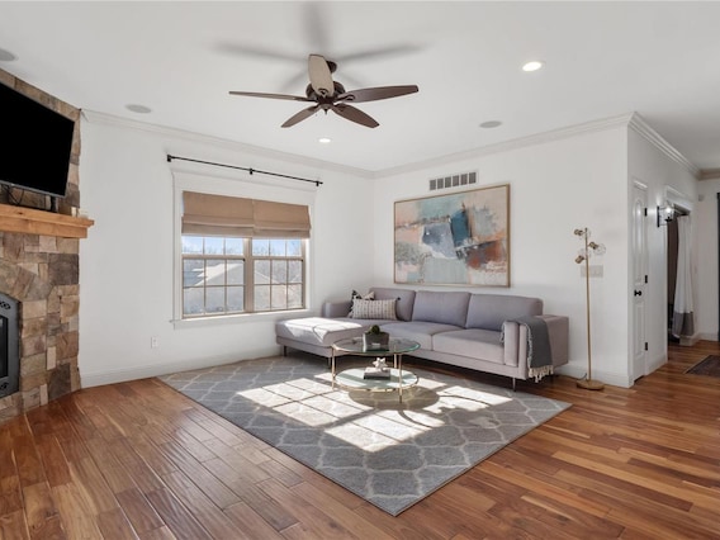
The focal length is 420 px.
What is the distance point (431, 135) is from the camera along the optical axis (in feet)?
15.9

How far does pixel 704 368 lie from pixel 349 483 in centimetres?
489

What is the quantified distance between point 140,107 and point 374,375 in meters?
3.35

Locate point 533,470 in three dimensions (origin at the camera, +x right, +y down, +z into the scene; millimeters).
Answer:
(1022, 1191, 2539)

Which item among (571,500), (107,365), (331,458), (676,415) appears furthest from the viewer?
(107,365)

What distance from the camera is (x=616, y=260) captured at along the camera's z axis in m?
4.35

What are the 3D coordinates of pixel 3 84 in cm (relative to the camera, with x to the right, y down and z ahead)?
(-250, -130, 286)

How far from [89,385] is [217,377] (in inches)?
47.1

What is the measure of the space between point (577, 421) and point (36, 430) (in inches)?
160

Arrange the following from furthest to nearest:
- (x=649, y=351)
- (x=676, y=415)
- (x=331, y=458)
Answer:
(x=649, y=351), (x=676, y=415), (x=331, y=458)

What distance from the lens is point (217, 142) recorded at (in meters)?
4.91

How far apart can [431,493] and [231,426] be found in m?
1.62

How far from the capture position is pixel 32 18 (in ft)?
8.13

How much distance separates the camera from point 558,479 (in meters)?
2.44

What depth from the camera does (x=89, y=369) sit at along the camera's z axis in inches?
158

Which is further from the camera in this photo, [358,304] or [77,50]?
[358,304]

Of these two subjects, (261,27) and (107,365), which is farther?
(107,365)

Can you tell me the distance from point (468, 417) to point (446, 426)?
0.28 metres

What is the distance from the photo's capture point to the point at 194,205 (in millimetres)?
4783

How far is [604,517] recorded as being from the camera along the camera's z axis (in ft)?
6.83

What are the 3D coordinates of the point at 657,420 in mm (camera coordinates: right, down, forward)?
(2319, 1175, 3389)

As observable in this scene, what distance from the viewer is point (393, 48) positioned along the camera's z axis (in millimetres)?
2896

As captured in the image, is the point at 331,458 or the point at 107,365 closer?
the point at 331,458
